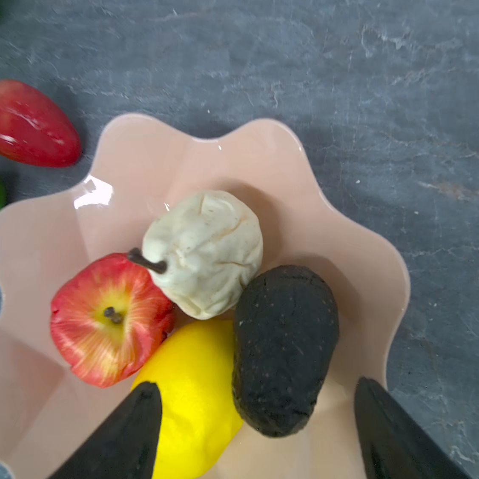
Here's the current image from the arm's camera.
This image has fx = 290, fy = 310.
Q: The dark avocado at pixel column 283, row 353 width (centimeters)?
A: approx. 4.5 centimeters
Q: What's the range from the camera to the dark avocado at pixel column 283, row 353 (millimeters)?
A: approx. 124 millimeters
